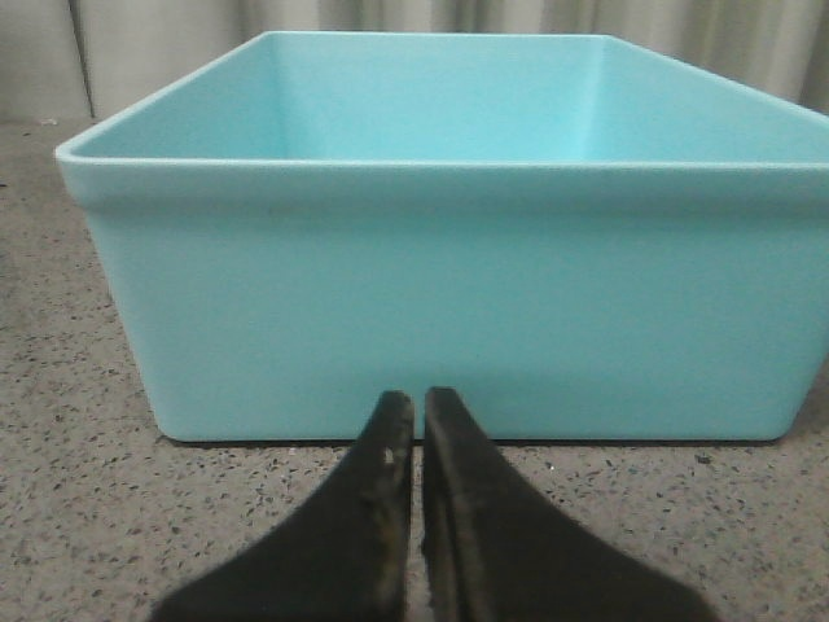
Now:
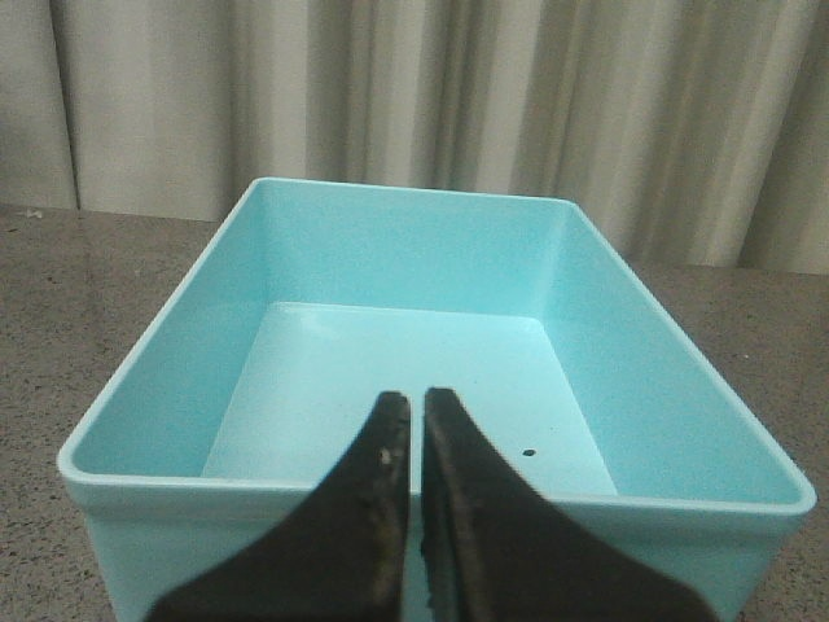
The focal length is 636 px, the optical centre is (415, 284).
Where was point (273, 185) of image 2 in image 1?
[283, 38]
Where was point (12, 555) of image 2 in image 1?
[31, 362]
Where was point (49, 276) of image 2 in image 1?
hidden
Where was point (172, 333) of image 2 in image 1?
[184, 114]
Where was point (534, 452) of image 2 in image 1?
hidden
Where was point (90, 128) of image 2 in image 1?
[96, 27]
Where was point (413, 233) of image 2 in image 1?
[438, 82]
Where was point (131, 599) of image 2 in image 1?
[154, 335]
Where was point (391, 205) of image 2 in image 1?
[413, 50]
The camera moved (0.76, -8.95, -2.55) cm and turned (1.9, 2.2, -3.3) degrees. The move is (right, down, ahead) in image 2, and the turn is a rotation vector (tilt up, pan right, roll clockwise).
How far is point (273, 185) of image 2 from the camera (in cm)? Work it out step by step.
Match in image 1: (283, 38)
Lens distortion: small
Corrected for the turn = (283, 38) rotated by (-1.9, -2.2, 3.3) degrees = (273, 52)
Disparity in y = 52 - 185 = -133 px
Pixels from centre = 52 - 284 = -232 px
Depth = (focal length * move down - pixels from centre * move ahead) / disparity = (636 * (-8.95) - (-232) * (-2.55)) / (-133) = (-5692.2 - 591.6) / (-133) = -6283.8 / (-133) = 47.2 cm
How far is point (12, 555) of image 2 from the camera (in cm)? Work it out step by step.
Match in image 1: (31, 362)
Lens distortion: small
Corrected for the turn = (31, 362) rotated by (-1.9, -2.2, 3.3) degrees = (-9, 362)
Disparity in y = 362 - 555 = -193 px
Pixels from centre = 362 - 284 = 78 px
Depth = (focal length * move down - pixels from centre * move ahead) / disparity = (636 * (-8.95) - 78 * (-2.55)) / (-193) = (-5692.2 - (-198.9)) / (-193) = -5493.3 / (-193) = 28.5 cm
